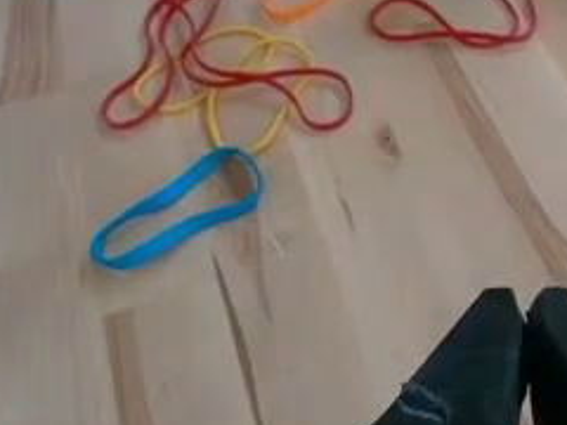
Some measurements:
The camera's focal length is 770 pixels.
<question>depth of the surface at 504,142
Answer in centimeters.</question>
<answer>roughly 32.6cm</answer>
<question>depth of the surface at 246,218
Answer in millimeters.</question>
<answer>roughly 325mm</answer>
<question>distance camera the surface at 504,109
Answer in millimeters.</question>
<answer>roughly 337mm</answer>
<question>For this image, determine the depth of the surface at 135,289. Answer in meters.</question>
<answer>roughly 0.314m</answer>
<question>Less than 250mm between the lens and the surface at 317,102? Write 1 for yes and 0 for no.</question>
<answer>0</answer>
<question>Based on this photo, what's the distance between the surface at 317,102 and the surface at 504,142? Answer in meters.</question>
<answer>roughly 0.088m</answer>
